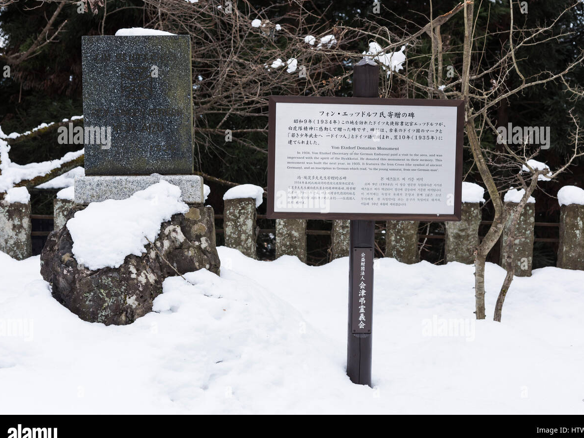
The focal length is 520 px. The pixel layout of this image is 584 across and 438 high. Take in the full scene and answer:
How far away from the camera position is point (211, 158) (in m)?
9.68

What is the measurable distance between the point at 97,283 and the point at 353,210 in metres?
1.93

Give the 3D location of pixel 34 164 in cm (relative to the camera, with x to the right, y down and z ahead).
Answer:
(-410, -86, 832)

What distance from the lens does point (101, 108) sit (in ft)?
14.4

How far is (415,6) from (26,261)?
25.0ft

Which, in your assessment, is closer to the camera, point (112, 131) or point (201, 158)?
point (112, 131)

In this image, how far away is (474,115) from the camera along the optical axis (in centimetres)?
504

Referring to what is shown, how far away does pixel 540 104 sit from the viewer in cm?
1011

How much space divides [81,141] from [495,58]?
7.09 meters

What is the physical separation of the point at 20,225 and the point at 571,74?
10.1 metres

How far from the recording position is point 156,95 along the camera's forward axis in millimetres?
4397

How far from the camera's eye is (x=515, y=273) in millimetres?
7174

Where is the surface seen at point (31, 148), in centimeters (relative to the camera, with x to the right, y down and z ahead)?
(-469, -128, 942)

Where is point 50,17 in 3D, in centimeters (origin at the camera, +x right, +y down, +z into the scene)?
(-448, -372, 967)

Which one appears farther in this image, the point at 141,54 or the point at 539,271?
the point at 539,271

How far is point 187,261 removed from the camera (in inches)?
166

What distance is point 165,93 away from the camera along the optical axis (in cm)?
440

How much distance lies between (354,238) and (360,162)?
21.8 inches

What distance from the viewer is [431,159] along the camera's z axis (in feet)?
12.1

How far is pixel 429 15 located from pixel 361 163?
22.0 feet

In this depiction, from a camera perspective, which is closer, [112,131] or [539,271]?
[112,131]
